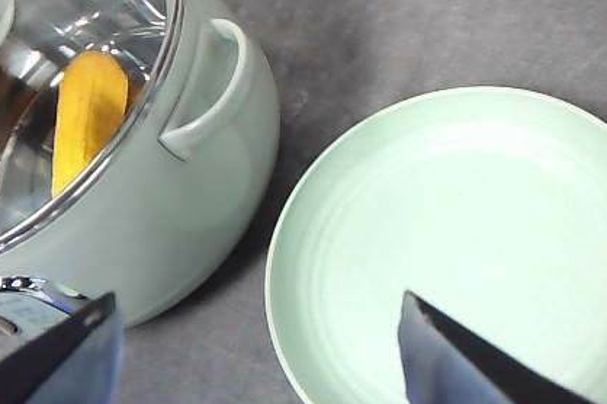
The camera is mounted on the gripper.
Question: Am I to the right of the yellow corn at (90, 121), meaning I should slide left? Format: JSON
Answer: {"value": true}

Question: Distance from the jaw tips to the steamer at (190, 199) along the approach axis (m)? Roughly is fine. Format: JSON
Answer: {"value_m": 0.21}

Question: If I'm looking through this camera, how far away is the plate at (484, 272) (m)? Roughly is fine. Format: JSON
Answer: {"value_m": 0.34}

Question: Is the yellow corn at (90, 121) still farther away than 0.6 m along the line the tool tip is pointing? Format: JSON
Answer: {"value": false}

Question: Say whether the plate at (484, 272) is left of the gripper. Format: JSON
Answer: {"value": false}

